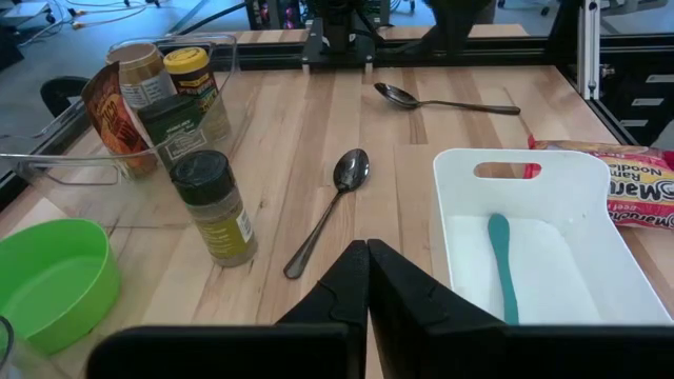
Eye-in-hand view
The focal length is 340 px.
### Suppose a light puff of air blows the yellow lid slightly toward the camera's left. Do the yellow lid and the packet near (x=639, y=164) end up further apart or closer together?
further apart

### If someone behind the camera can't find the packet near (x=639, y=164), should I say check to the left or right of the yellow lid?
right

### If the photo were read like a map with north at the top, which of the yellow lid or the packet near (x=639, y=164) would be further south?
the packet

